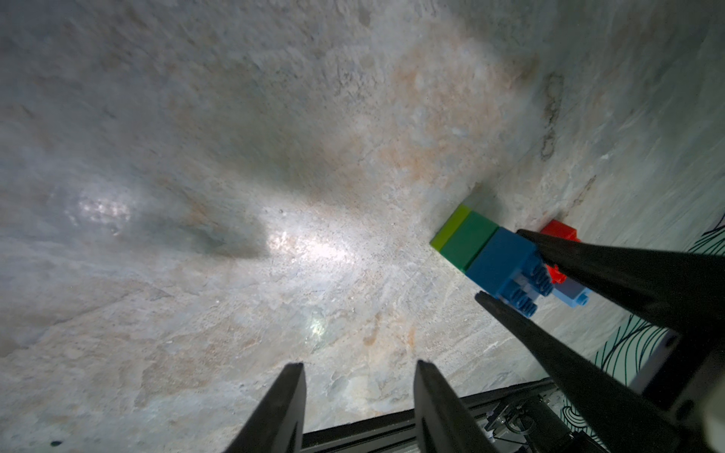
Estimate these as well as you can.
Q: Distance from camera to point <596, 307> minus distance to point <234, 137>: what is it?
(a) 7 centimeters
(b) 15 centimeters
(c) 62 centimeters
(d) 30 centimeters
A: d
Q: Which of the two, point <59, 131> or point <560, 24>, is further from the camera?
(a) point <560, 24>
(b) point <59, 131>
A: a
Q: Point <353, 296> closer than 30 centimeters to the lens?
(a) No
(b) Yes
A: b
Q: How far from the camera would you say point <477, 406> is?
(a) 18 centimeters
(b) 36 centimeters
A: b
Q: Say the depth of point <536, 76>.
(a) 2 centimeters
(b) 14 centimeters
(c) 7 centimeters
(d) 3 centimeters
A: b
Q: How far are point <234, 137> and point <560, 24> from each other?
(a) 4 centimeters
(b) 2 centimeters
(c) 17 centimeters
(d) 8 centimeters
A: c
